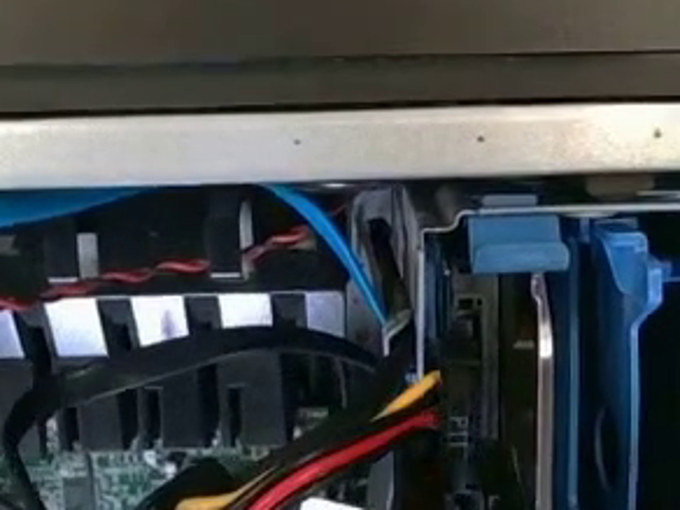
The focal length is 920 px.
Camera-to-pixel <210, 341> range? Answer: roughly 193 mm
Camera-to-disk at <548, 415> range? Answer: roughly 170 mm
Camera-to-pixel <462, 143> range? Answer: roughly 140 mm
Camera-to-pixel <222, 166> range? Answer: roughly 142 mm
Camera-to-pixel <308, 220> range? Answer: roughly 201 mm
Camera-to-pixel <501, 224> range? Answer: roughly 157 mm
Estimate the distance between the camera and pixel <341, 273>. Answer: roughly 215 mm
